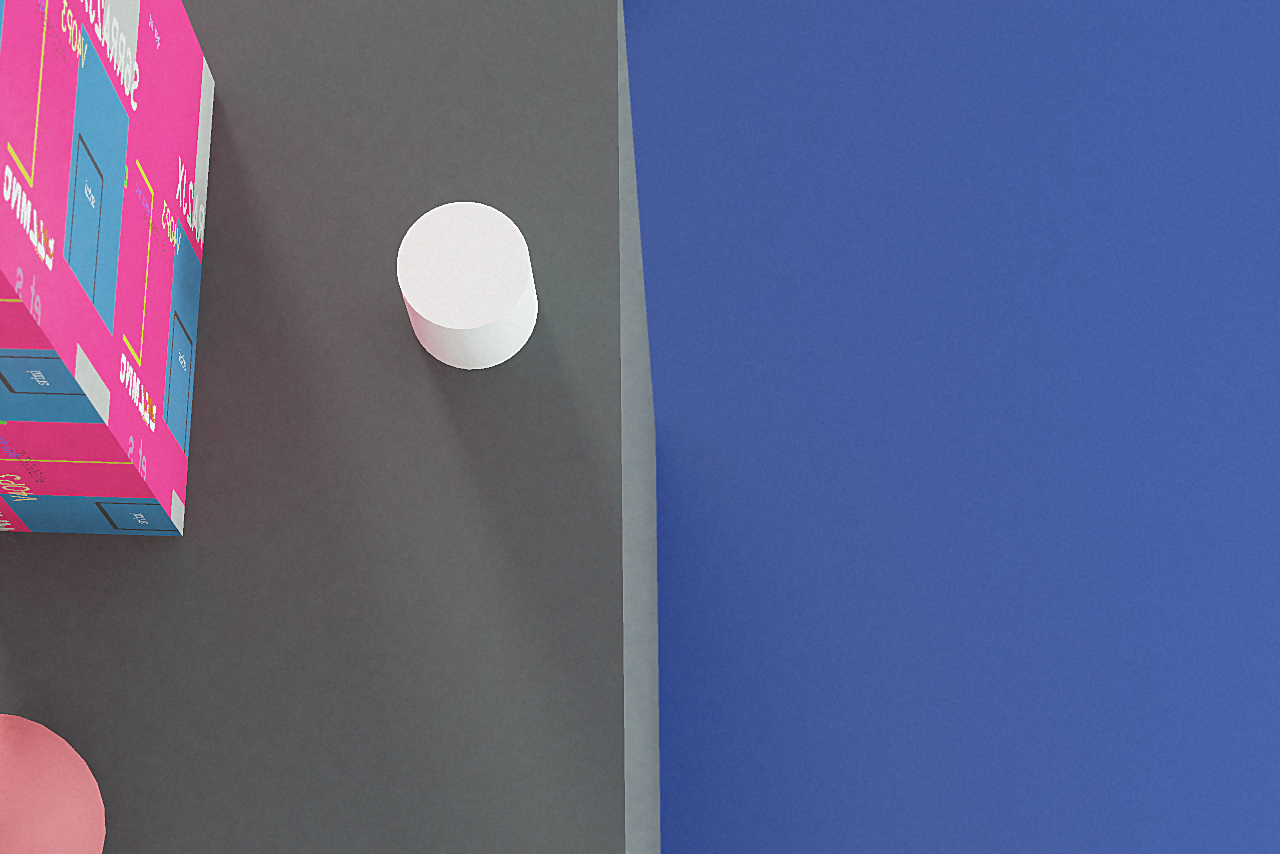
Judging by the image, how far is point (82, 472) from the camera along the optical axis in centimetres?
58.9

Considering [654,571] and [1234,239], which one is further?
[1234,239]

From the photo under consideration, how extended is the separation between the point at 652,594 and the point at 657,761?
0.204ft

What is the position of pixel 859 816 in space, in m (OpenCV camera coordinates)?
(0.064, 0.113, 1.011)

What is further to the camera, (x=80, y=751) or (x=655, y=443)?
(x=655, y=443)

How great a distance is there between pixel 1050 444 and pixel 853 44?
0.457 ft

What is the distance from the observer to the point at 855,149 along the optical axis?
106.2cm

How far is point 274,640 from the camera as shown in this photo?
24.82 inches

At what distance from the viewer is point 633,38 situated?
1.073m

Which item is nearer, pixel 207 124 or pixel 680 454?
pixel 207 124

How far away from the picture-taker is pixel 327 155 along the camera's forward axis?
654 millimetres

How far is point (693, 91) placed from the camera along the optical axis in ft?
3.505

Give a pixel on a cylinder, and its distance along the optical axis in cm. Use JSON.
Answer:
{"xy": [468, 285], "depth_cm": 61.9}

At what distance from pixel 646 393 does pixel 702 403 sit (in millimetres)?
142

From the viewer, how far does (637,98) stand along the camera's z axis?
1.068 m

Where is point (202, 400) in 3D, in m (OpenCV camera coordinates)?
(-0.081, -0.005, 0.642)

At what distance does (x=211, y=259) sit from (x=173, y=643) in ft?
0.239

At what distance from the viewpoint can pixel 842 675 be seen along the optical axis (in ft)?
3.352
